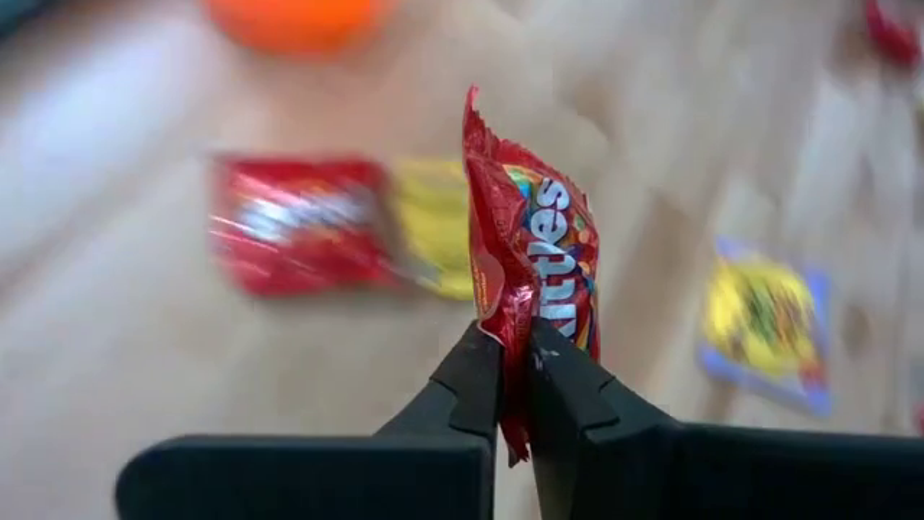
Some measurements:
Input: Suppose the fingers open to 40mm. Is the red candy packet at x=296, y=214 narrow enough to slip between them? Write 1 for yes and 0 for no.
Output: 0
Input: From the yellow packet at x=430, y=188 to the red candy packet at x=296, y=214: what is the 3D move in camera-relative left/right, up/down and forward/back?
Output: left: 62mm, down: 15mm, back: 18mm
